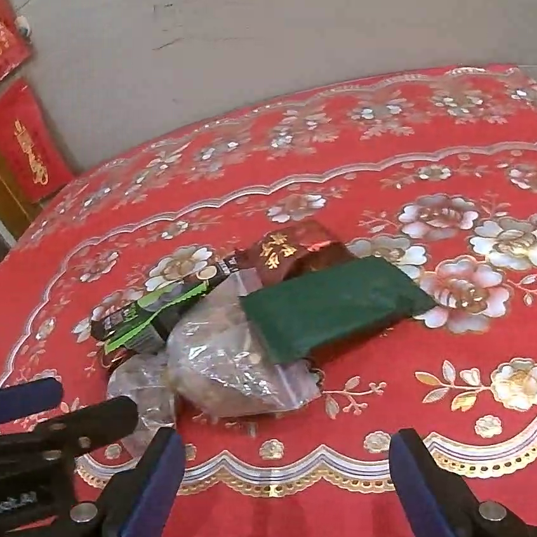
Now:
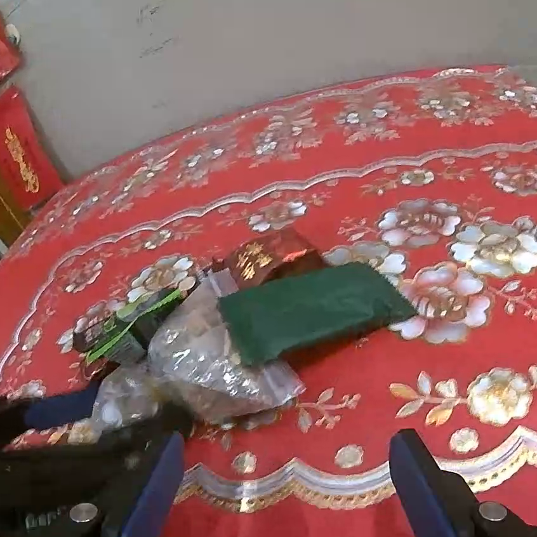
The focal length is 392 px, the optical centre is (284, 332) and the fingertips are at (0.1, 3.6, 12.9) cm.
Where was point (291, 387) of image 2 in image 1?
[308, 387]
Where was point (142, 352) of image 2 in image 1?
[161, 343]
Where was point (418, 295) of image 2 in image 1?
[440, 286]
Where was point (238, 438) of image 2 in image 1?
[264, 426]
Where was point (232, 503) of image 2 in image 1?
[260, 490]
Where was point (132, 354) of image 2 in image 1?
[152, 344]
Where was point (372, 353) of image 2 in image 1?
[397, 343]
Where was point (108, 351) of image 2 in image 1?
[129, 340]
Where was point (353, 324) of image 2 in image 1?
[377, 318]
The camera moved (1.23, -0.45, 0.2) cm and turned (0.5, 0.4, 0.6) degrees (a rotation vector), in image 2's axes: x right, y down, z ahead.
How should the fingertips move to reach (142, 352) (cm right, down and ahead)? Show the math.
Match in image 1: (161, 343)
Lens distortion: too large to triangulate
Estimated depth ~ 20.8 cm
Right of the camera ~ -7.9 cm
Down from the camera ~ 1.1 cm
Offset = (right, down, depth) - fingertips = (-7.9, 1.1, 20.8) - (0.1, 3.6, 12.9) = (-8.0, -2.5, 7.9) cm
If I closed now, would that point be between the fingertips? no
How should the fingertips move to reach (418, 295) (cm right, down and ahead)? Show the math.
Match in image 1: (440, 286)
Lens distortion: too large to triangulate
Estimated depth ~ 20.8 cm
Right of the camera ~ 7.5 cm
Down from the camera ~ -2.1 cm
Offset = (right, down, depth) - fingertips = (7.5, -2.1, 20.8) - (0.1, 3.6, 12.9) = (7.4, -5.7, 7.9) cm
If I closed now, would that point be between the fingertips? no
